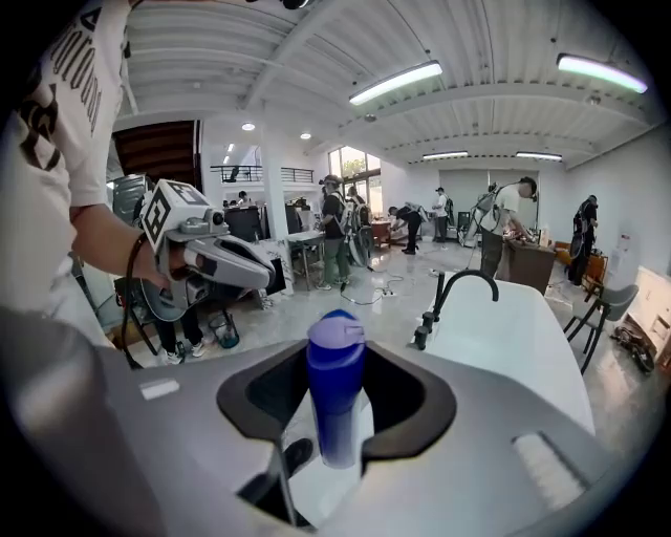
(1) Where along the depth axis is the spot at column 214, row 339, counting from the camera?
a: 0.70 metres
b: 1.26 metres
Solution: b
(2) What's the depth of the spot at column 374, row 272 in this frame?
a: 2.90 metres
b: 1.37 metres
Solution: a
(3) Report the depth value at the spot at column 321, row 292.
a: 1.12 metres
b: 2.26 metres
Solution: b
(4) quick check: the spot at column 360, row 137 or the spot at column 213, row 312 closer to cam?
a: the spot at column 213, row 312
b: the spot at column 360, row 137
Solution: a
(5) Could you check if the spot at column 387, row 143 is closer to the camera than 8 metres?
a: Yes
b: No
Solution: a
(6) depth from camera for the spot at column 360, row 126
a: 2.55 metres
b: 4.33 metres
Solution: a
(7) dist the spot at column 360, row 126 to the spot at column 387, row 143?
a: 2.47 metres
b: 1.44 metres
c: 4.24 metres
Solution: b
